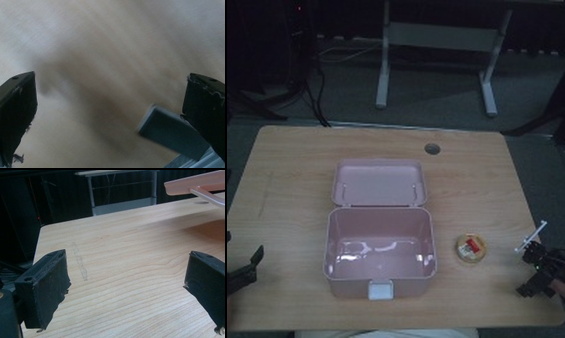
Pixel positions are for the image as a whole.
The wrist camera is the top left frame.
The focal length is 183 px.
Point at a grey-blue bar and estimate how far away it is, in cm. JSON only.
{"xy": [170, 130], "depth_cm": 11.8}
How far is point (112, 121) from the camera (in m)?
0.118
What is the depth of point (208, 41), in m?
0.103
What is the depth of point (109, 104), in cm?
11.5
